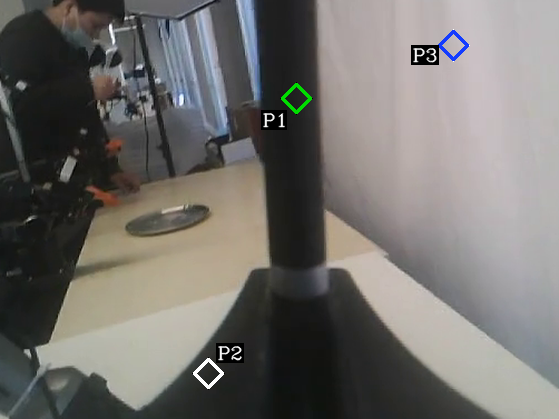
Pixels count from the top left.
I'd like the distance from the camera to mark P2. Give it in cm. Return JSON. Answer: {"result_cm": 8.1}
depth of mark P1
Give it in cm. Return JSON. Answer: {"result_cm": 8.7}
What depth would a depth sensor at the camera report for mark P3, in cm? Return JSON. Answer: {"result_cm": 87.0}
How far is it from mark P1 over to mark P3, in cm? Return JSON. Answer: {"result_cm": 86.8}
